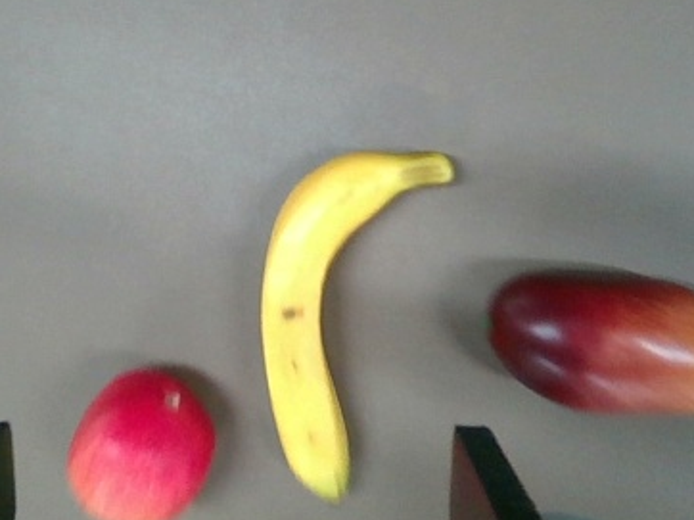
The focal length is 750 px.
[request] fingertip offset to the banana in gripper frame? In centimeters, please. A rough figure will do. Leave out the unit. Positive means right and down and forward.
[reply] 4, -4, 21
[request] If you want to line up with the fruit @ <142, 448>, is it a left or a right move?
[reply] left
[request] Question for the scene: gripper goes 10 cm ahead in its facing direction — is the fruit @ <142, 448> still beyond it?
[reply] yes
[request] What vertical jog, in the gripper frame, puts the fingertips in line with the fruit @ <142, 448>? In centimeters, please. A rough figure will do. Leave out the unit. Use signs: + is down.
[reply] 9
